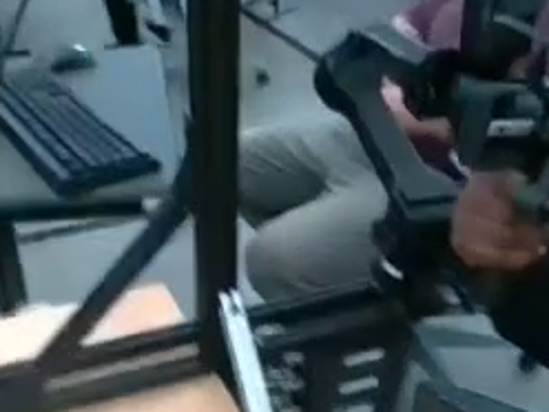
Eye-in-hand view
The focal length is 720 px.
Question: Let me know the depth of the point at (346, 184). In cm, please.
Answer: 157 centimetres

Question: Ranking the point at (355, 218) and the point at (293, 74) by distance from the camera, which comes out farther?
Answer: the point at (293, 74)

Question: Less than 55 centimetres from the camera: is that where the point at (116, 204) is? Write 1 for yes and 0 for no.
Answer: 0

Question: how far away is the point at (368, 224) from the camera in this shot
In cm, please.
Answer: 139 centimetres

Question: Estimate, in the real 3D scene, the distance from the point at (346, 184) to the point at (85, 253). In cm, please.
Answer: 112 centimetres

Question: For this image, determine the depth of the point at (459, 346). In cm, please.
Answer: 192 centimetres

